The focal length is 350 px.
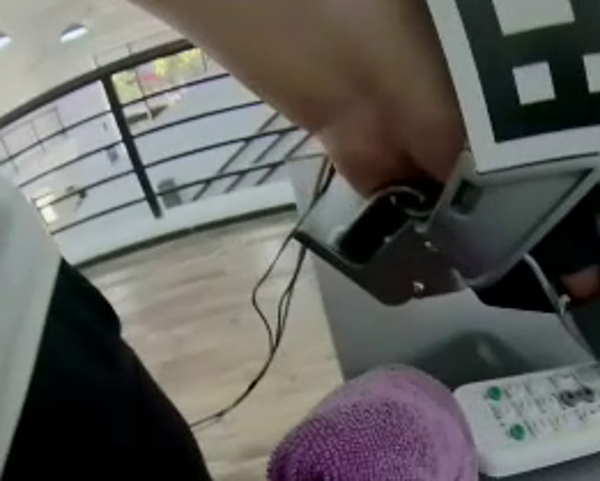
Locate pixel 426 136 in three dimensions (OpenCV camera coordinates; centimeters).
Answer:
(3.7, -3.3, 10.6)

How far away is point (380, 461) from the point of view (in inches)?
2.62

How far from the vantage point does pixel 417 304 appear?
0.221 metres

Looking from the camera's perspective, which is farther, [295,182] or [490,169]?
[295,182]

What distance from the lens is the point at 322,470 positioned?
0.220 feet

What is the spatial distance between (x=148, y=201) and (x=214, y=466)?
1.923 meters

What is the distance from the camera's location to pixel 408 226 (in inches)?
5.21

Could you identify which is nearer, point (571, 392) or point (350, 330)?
point (571, 392)

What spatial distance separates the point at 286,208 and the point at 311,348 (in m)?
1.161

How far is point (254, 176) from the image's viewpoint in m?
2.402

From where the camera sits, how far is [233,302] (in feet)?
4.999

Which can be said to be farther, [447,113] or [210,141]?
[210,141]

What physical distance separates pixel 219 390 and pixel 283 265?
727mm

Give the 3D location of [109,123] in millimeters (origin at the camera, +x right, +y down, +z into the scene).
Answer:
(-1208, -799, 2221)

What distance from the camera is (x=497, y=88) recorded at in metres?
0.077

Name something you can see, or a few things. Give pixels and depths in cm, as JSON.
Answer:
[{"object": "remote control", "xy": [568, 406], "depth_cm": 11.6}]

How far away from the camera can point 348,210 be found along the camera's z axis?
15.5 cm

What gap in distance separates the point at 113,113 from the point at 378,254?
2.514 meters
